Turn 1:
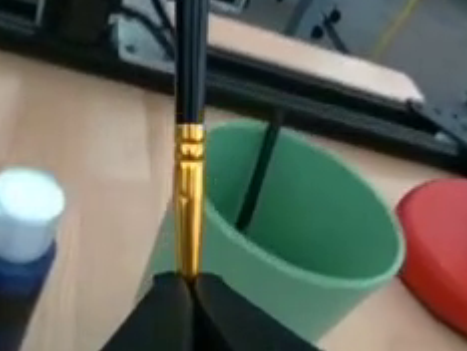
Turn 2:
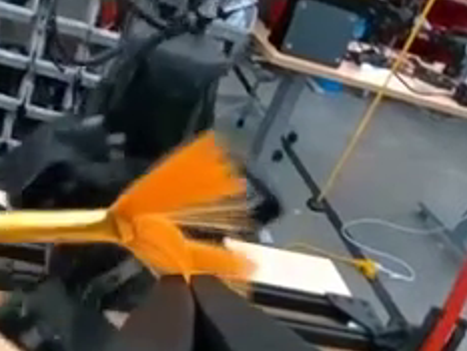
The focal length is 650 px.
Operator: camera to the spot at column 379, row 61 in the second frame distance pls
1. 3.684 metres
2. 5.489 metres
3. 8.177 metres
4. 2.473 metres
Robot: 4. 2.473 metres
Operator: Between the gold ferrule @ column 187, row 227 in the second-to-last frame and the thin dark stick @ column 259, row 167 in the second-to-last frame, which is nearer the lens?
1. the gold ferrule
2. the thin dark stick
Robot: 1. the gold ferrule
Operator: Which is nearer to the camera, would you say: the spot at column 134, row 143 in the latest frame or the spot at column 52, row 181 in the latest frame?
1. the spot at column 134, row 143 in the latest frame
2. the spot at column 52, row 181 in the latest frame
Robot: 2. the spot at column 52, row 181 in the latest frame
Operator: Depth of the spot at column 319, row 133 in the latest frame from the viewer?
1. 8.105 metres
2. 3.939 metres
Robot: 2. 3.939 metres
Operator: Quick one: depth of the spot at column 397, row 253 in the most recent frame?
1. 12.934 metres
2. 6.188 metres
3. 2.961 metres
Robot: 3. 2.961 metres
